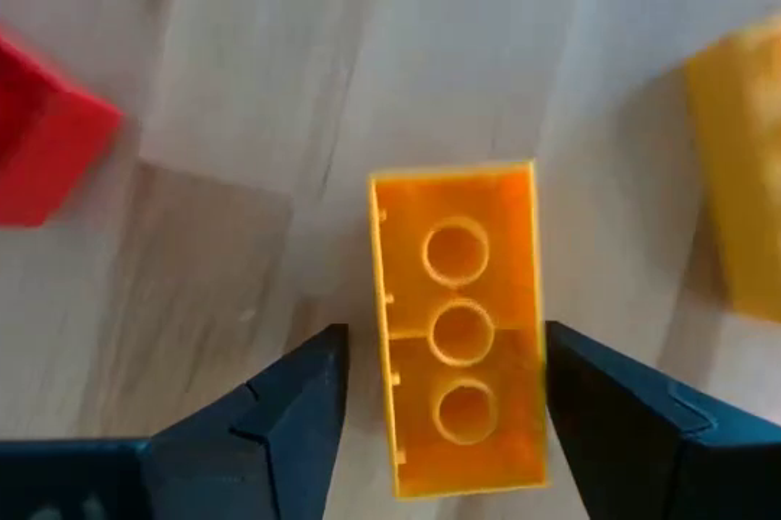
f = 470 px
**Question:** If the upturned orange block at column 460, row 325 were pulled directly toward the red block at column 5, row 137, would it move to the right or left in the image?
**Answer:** Left.

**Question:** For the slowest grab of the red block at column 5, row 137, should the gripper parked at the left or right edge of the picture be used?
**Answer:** Right.

